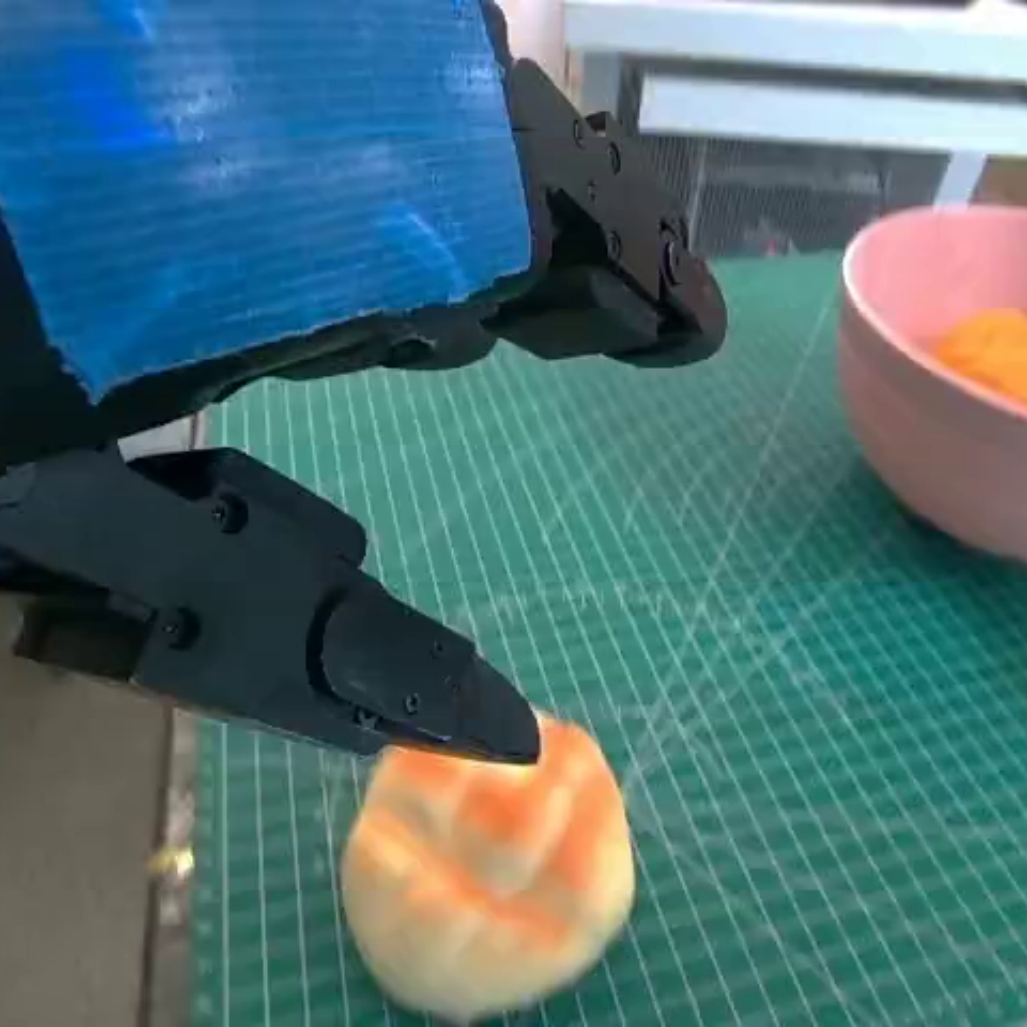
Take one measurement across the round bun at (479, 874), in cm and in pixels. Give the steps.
True span: about 7.2 cm
Edge pixels: (343, 905), (631, 841)
Apparent span = sqrt((631 - 343)^2 + (905 - 841)^2) = 295 px
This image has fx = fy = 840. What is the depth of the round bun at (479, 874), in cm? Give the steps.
Depth = focal length * true span / apparent span = 840 * 7.2 / 295 = 20.5 cm
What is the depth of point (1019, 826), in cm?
26.2
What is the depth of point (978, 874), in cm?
25.0
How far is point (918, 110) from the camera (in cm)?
96.6
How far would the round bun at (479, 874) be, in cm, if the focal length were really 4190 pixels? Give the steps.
Depth = focal length * true span / apparent span = 4190 * 7.2 / 295 = 102.3 cm
